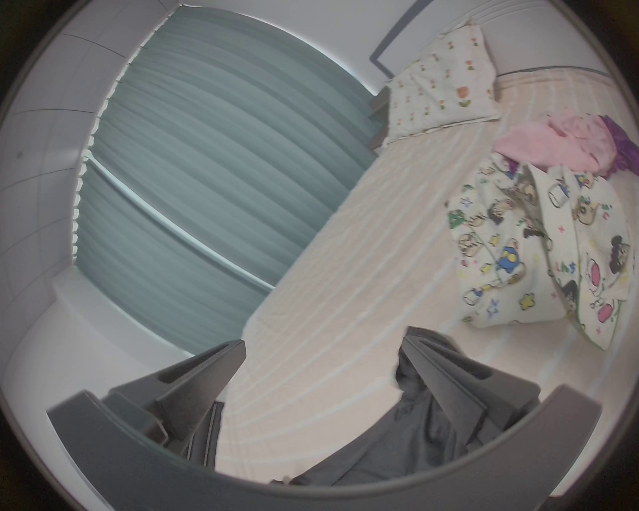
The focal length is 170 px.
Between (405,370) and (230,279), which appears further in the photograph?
(230,279)

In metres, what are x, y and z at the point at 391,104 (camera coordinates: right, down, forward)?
(0.416, -0.864, 0.743)

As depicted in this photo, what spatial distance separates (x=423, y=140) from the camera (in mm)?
575

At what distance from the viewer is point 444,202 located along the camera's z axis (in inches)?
13.62

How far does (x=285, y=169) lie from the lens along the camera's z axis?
3.841ft

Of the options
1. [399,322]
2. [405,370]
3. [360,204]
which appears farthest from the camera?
[360,204]

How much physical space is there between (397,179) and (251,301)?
1.530 m

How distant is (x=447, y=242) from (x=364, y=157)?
121.1 centimetres

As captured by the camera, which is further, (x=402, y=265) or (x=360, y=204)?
(x=360, y=204)

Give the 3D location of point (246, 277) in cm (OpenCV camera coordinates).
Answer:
(-63.3, 19.0, 144.2)

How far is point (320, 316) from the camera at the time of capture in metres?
0.522

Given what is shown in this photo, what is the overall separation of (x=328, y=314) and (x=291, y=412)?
296 mm

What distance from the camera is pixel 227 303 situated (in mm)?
1532

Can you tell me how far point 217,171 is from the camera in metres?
1.088

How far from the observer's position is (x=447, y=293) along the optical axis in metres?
0.246

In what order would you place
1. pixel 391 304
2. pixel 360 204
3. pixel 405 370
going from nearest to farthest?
1. pixel 405 370
2. pixel 391 304
3. pixel 360 204

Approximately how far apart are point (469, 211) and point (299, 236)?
121.7 cm

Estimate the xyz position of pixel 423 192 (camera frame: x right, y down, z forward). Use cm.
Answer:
(30.1, -18.2, 43.3)

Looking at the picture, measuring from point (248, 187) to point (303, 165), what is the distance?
1.423ft

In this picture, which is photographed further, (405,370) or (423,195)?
(423,195)

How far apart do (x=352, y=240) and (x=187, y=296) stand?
67.66 inches

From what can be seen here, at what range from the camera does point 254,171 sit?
1.141 m

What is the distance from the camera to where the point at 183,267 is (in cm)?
132.8
